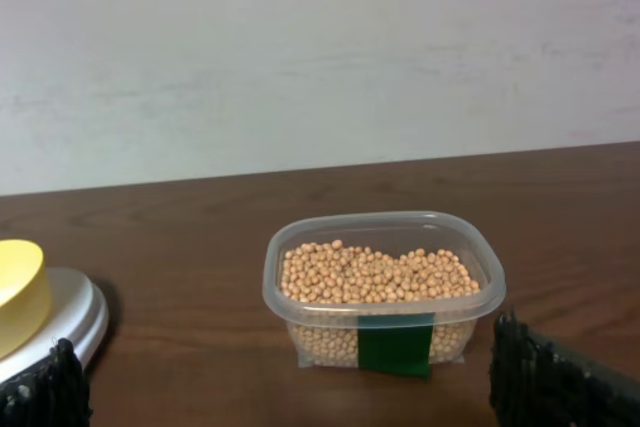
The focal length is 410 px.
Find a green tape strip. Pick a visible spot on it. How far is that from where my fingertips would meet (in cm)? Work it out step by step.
Where the fingertips would meet: at (273, 376), depth ≈ 9.5 cm
Green tape strip: at (394, 348), depth ≈ 27.2 cm
Forward = object depth − fingertip depth = 27.2 − 9.5 = 17.7 cm
Right of the fingertips ≈ 8.0 cm
Down from the fingertips ≈ 4.7 cm
Distance = √(forward² + right² + down²) = √(17.7² + 8.0² + 4.7²) = 20.0 cm
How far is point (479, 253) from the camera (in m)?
0.292
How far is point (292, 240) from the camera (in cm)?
33.2
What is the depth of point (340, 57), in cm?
53.3
